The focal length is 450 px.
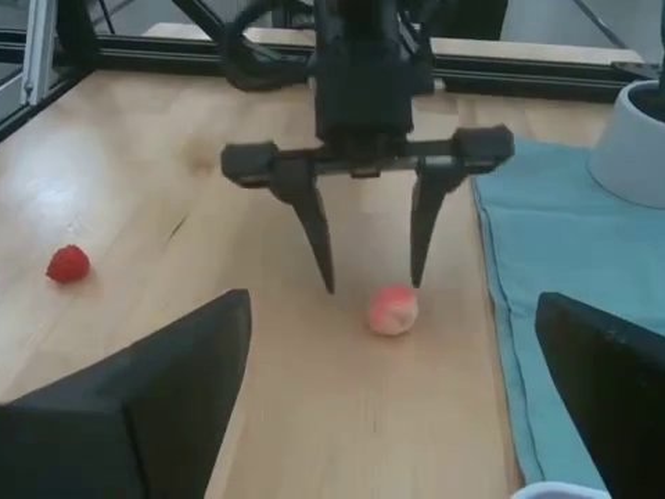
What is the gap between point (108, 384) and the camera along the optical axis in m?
0.066

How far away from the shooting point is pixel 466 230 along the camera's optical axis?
0.366m

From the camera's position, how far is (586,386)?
0.085 m

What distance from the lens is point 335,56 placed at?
10.44 inches

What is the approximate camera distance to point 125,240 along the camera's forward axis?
1.175 feet

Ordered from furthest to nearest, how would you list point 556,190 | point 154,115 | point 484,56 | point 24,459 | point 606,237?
1. point 484,56
2. point 154,115
3. point 556,190
4. point 606,237
5. point 24,459

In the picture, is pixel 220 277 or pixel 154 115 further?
pixel 154 115

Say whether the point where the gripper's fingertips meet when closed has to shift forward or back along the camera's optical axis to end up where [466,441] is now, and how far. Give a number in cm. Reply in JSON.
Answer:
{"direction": "forward", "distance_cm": 13.4}

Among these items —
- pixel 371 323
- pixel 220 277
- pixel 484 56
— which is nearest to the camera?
pixel 371 323

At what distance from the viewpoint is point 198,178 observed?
419 mm

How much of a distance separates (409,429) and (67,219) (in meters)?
0.316

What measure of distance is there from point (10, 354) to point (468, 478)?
280 millimetres

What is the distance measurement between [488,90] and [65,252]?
483 mm

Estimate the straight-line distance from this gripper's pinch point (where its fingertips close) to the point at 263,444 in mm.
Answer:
167

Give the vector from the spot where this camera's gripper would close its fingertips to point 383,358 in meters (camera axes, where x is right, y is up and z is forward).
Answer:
(0.018, -0.050, 0.172)

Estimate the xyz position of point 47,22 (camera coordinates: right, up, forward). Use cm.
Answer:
(-33.4, 26.6, 53.3)

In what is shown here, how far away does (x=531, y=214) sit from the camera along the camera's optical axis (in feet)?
1.238

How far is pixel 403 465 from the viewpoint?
234 millimetres

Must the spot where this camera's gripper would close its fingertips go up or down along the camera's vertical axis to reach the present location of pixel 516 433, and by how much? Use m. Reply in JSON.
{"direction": "down", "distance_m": 0.083}

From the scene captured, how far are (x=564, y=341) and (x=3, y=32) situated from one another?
0.790 metres

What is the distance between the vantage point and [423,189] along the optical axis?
0.282 meters

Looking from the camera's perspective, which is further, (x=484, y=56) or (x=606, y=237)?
(x=484, y=56)

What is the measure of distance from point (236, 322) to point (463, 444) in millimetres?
191

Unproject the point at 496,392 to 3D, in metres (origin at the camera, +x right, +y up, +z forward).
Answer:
(0.097, -0.085, 0.263)

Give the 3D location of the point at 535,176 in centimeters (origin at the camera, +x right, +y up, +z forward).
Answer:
(19.1, 6.8, 41.7)

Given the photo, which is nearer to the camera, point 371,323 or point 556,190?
point 371,323

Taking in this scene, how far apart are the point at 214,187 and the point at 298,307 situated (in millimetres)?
160
